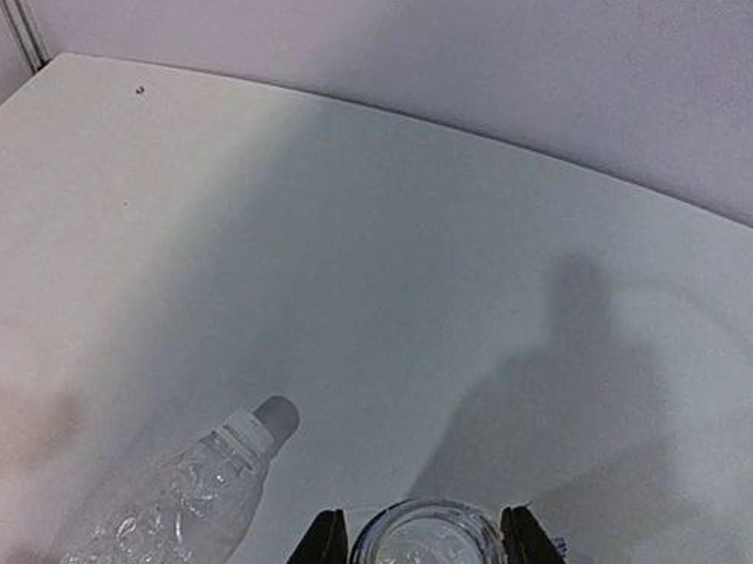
Question: What lateral correction lines the TCP up with the bottle at pixel column 158, row 549?
A. left by 15 cm
B. right by 15 cm
Answer: A

Question: What's the along-axis gap between the gripper tips and the bottle at pixel column 158, row 549?
A. 9 cm
B. 5 cm
C. 15 cm
D. 26 cm
Answer: A

Question: Up or down, and how much, to bring the fingers in line with the bottle at pixel column 158, row 549 in the wrist camera picture?
A. down by 16 cm
B. up by 16 cm
Answer: A

